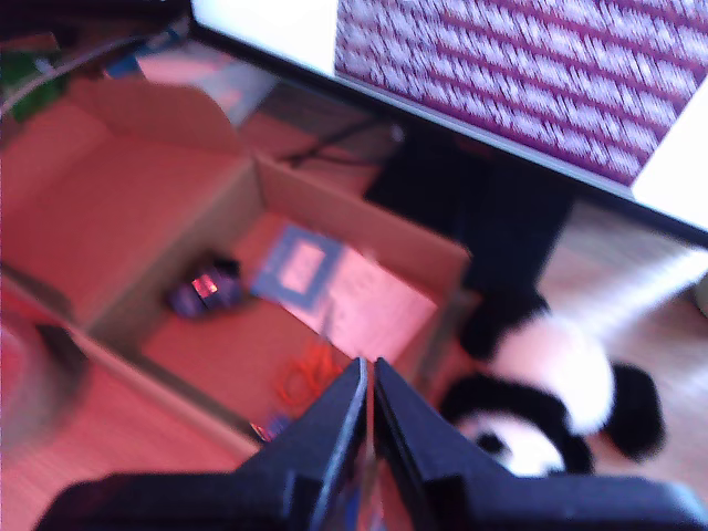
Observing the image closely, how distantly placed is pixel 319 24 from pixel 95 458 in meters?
0.360

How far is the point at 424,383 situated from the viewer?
1.312 ft

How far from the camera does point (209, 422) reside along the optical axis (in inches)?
12.15

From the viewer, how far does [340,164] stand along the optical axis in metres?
0.534

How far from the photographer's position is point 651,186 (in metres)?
0.348

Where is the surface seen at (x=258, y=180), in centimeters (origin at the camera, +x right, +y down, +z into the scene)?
(-9.4, -7.8, 46.4)

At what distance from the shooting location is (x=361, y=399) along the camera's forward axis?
0.108 meters

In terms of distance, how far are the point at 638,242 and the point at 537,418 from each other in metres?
0.266

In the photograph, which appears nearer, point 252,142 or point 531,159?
point 531,159

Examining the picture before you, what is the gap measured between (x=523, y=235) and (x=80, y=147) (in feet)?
1.501

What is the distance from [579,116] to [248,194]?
0.278 metres

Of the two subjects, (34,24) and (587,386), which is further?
(34,24)

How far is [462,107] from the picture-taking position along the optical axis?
379 mm

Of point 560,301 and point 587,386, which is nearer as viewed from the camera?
point 587,386

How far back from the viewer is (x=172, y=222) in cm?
40.5

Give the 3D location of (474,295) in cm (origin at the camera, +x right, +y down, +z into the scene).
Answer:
(10.1, 2.7, 44.9)

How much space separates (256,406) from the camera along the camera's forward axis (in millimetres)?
383

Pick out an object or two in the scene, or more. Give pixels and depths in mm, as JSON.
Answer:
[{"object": "scissors", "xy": [313, 371], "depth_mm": 401}, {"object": "cardboard box", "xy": [365, 238], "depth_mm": 453}]
